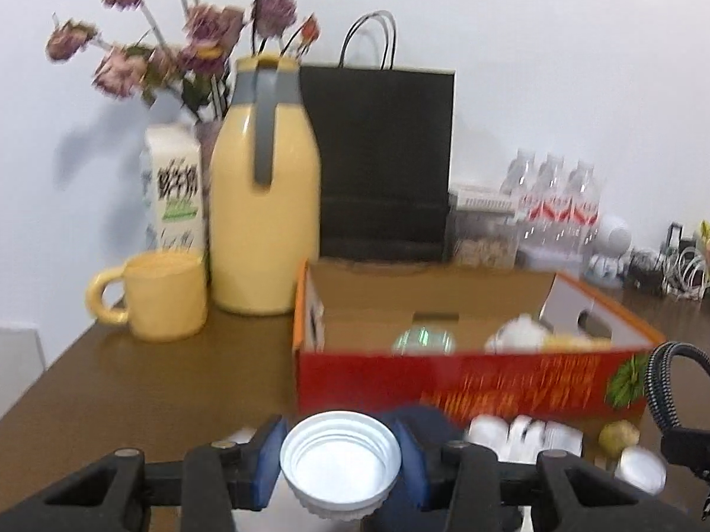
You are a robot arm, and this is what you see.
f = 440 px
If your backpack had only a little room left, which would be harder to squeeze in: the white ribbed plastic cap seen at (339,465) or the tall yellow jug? The tall yellow jug.
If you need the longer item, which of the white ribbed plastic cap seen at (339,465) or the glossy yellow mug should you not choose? The white ribbed plastic cap.
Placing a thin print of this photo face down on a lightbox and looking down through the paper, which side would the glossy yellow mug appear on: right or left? Right.
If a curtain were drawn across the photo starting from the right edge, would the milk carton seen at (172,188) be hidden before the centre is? No.
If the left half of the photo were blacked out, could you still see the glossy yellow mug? No.
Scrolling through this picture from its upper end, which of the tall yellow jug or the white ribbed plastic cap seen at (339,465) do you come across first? The tall yellow jug.
